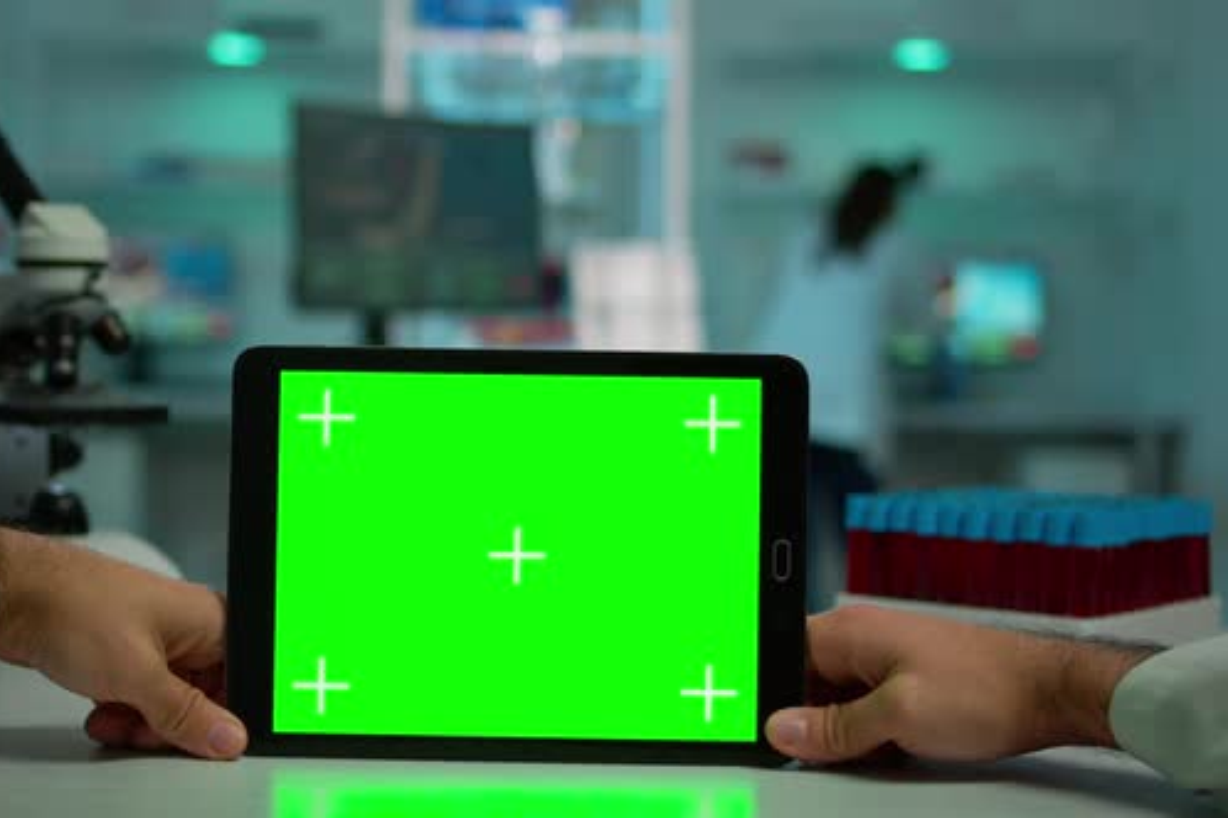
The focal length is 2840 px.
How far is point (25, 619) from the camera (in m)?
1.36
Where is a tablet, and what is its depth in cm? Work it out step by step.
Pixel: (514, 555)
Opposite edges: (233, 550), (800, 555)
Size in the image = sqrt((800 - 233)**2 + (555 - 550)**2) = 567 px
True size ~ 27.4 cm
Distance = focal length * true size / size in the image = 2840 * 27.4 / 567 = 137.2 cm
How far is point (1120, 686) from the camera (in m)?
1.33
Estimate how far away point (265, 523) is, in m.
1.37
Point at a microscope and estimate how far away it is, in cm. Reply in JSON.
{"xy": [25, 358], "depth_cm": 200.1}
